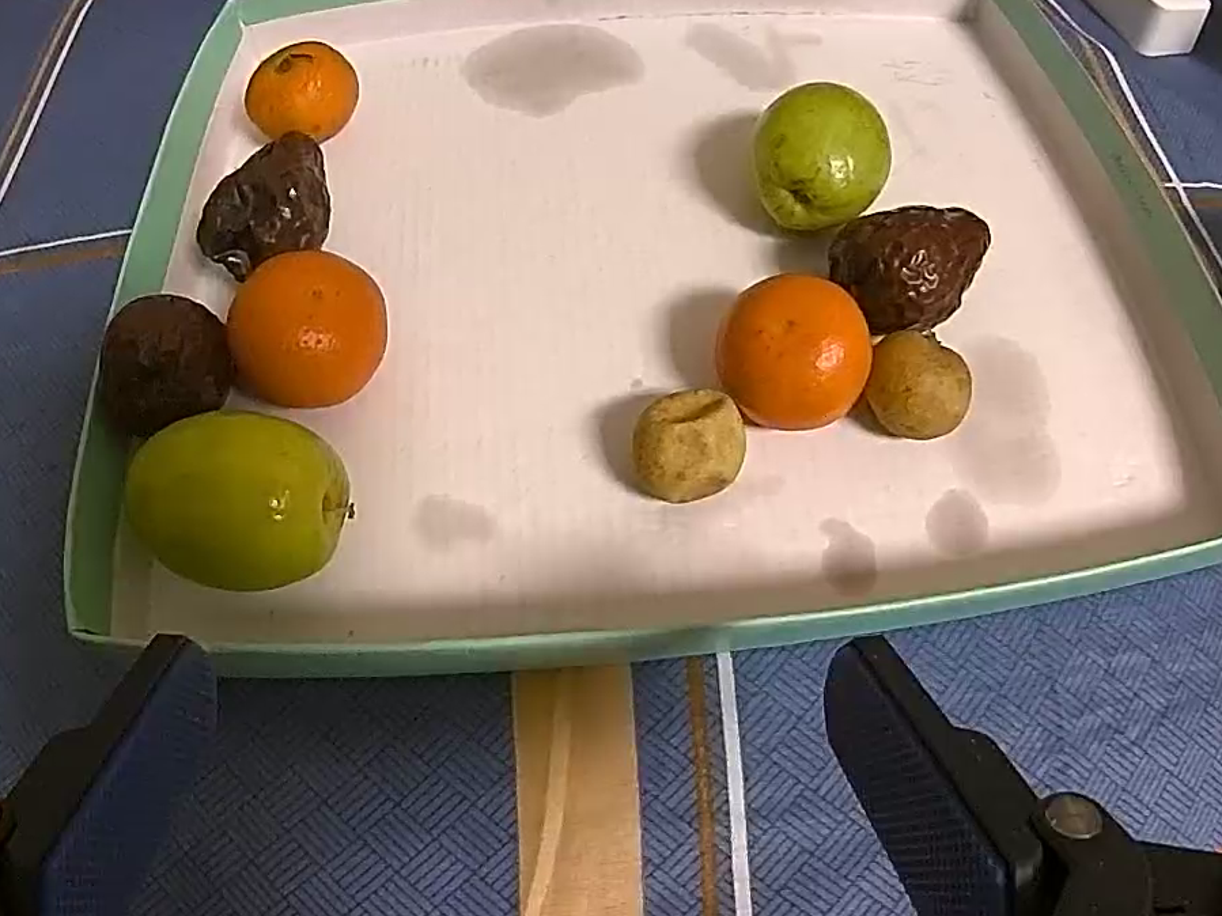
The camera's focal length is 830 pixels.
**Question:** Turn the picture a quarter turn counterclockwise: would the small yellow-green fruit at x=688, y=443 be below or above the green fruit at x=234, y=499?
**Answer:** above

**Question:** Is it accurate to tell a viewer of this photo that the small yellow-green fruit at x=688, y=443 sits on the left side of the green fruit at x=234, y=499?
**Answer:** no

